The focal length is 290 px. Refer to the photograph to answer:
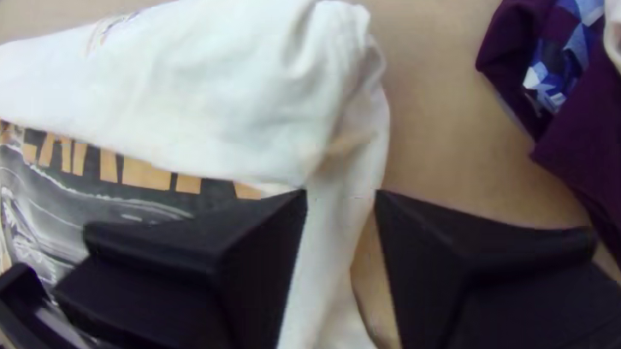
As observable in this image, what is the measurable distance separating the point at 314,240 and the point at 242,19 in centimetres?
10.0

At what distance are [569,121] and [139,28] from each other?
0.191m

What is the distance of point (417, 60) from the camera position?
0.159 meters

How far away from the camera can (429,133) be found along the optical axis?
15.5 cm

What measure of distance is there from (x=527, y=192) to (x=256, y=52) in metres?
0.169

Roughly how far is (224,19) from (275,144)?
49 mm

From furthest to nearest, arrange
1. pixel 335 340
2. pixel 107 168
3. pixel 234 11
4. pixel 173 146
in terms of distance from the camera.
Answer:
pixel 107 168, pixel 335 340, pixel 173 146, pixel 234 11

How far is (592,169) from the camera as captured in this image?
81 mm

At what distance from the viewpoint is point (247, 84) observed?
0.312ft

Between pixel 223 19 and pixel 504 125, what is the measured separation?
0.537 feet

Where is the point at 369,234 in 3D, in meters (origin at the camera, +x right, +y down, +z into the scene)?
(0.030, 0.033, 0.153)

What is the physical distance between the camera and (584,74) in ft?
0.258

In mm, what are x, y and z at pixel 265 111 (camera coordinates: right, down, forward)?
(-16, -21, 98)

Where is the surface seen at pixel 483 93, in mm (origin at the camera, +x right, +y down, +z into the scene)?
(106, -47, 153)

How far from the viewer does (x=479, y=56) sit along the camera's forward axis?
135 mm

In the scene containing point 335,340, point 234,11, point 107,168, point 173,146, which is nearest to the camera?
point 234,11

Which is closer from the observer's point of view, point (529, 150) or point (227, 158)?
point (227, 158)

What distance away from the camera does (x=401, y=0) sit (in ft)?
0.538

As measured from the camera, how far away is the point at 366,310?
5.93 inches

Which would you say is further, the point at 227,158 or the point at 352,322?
the point at 352,322

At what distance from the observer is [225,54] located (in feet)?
0.306

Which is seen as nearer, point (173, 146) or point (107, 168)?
point (173, 146)

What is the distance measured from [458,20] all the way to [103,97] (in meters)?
0.218
